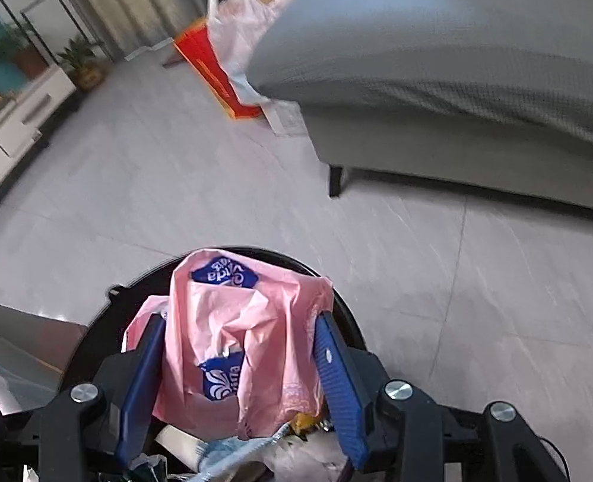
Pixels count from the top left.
Q1. Using depth, how far is the spot at column 159, row 168 from the spot at column 196, row 100 in m? A rough figure will do. Return JSON.
A1. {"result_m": 0.39}

Q2. Using depth, how far is the spot at column 275, row 6 from the spot at column 311, row 37 in m? A rough figure will do. Return JSON.
A2. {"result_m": 0.34}

Q3. Using depth, how far is the spot at column 459, row 33 from the spot at column 264, row 170 in m? A rough figure will do. Return JSON.
A3. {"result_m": 0.65}

Q4. From where this photo was taken, how far away is the spot at column 159, row 168 in m? A rough figure will do. Return JSON.
A4. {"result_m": 1.12}

Q5. Find the depth of the spot at column 196, row 100. (in m) A rough figure will do. Return JSON.
A5. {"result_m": 1.33}

